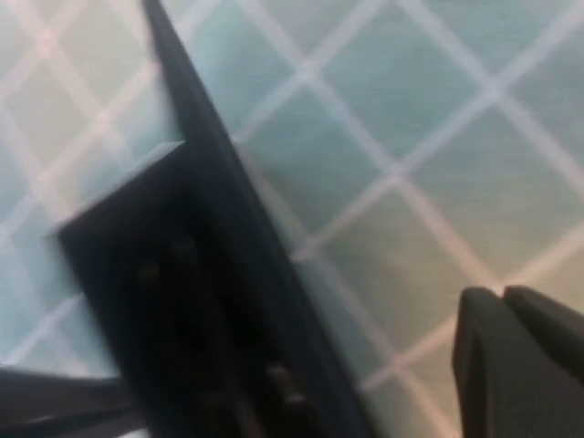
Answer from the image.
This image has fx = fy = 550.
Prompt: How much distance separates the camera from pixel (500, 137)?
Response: The distance from the camera to pixel (500, 137) is 19 centimeters.

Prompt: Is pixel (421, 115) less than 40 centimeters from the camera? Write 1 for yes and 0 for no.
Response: 1

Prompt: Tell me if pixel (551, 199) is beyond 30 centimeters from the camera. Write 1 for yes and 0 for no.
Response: 0

